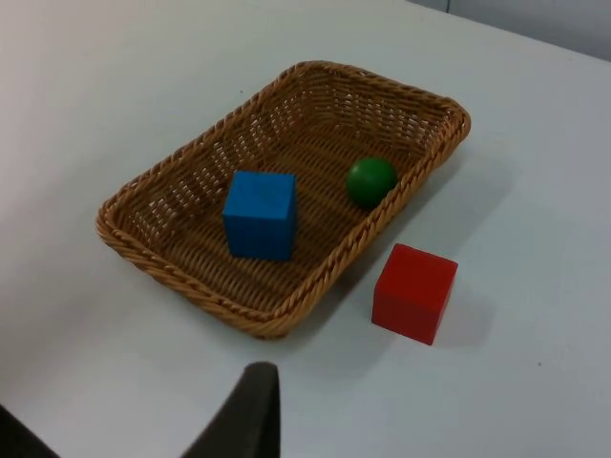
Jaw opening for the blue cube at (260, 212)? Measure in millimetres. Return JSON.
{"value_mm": 61}
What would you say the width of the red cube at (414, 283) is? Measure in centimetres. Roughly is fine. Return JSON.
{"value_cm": 5}
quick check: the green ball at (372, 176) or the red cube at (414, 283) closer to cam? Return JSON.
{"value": "red cube"}
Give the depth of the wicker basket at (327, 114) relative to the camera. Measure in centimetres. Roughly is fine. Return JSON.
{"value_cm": 60}
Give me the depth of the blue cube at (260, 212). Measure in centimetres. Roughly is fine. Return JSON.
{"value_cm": 45}
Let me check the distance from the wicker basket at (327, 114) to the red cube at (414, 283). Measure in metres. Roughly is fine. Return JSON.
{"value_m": 0.25}
